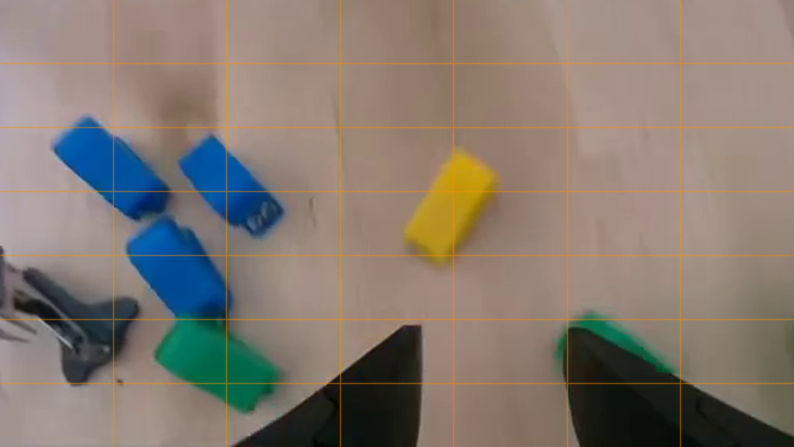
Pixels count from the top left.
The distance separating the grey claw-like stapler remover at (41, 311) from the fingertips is 7.1 in.
